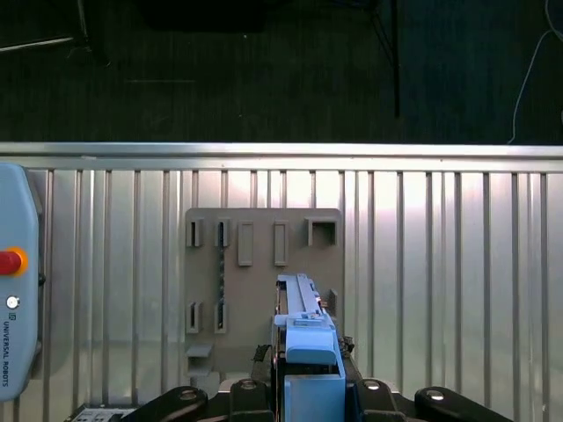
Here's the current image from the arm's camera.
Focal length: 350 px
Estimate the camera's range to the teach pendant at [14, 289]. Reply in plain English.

It's 42.1 centimetres away.

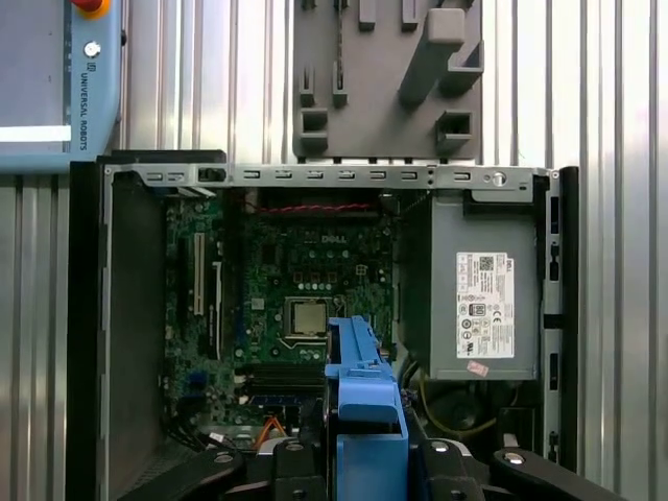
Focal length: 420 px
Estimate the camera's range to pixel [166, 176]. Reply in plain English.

It's 28.8 centimetres away.

